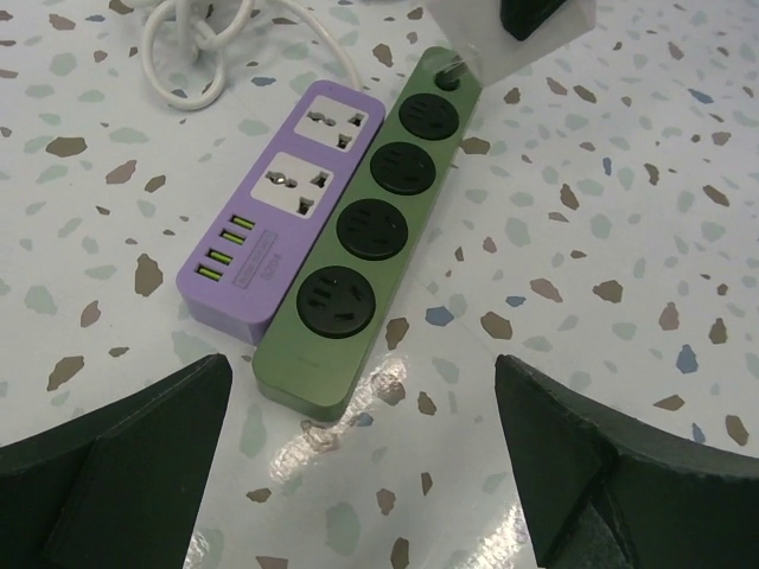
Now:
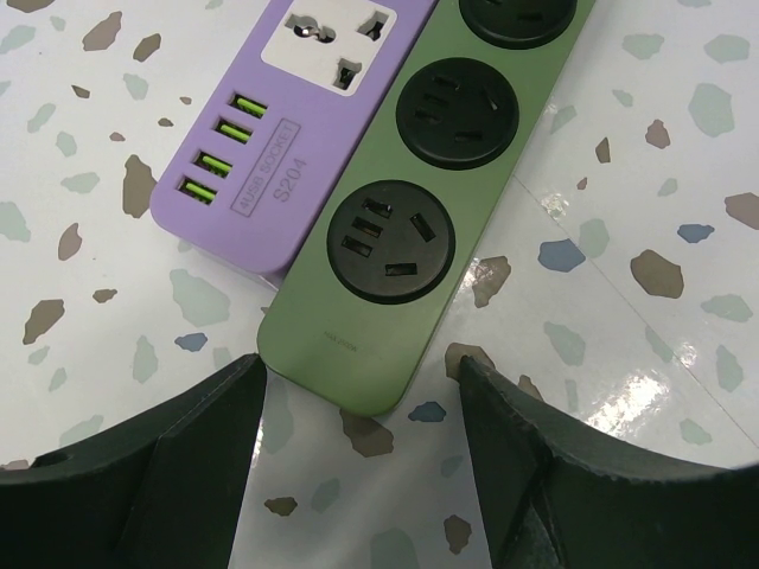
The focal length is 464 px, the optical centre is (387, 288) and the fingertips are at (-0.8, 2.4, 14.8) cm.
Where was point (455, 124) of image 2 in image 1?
[372, 235]
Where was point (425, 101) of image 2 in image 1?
[353, 222]
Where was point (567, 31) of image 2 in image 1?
[432, 186]
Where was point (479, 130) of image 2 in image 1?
[386, 239]
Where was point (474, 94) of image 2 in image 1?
[382, 218]
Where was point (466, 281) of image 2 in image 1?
[382, 333]
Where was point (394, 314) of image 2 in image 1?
[341, 344]
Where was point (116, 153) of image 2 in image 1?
[130, 252]
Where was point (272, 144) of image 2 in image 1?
[259, 245]
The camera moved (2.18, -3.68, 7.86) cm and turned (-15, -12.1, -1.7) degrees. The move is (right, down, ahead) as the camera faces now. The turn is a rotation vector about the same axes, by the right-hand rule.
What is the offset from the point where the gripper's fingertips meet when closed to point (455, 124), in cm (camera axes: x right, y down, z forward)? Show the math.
Match in image 1: (372, 235)
Lens distortion: small
Corrected for the turn = (372, 235) rotated by (15, 12.1, 1.7) degrees = (478, 104)
Parallax in x = 478 - 455 = 23 px
Pixels from centre = 478 - 387 = 91 px
Depth = (focal length * move right - pixels from centre * move ahead) / parallax = (464 * 2.18 - 91 * 7.86) / 23 = (1011.52 - 715.26) / 23 = 296.26 / 23 = 12.9 cm
Right of the camera = (x - centre x) * depth / focal length = (455 - 387) * 12.9 / 464 = 1.9 cm
Down from the camera = (y - centre y) * depth / focal length = (124 - 288) * 12.9 / 464 = -4.6 cm
From the fingertips = (right, down, depth) - fingertips = (1.9, -4.6, 12.9) - (-0.8, 2.4, 14.8) = (2.7, -7.0, -1.9) cm
Between the fingers? no
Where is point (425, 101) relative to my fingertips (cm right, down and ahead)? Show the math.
Match in image 1: (353, 222)
Lens distortion: small
Corrected for the turn = (353, 222) rotated by (15, 12.1, 1.7) degrees = (457, 89)
Parallax in x = 457 - 425 = 32 px
Pixels from centre = 457 - 387 = 70 px
Depth = (focal length * move right - pixels from centre * move ahead) / parallax = (464 * 2.18 - 70 * 7.86) / 32 = (1011.52 - 550.2) / 32 = 461.32 / 32 = 14.4 cm
Right of the camera = (x - centre x) * depth / focal length = (425 - 387) * 14.4 / 464 = 1.2 cm
Down from the camera = (y - centre y) * depth / focal length = (101 - 288) * 14.4 / 464 = -5.8 cm
From the fingertips = (right, down, depth) - fingertips = (1.2, -5.8, 14.4) - (-0.8, 2.4, 14.8) = (2.0, -8.2, -0.4) cm
Between the fingers? no
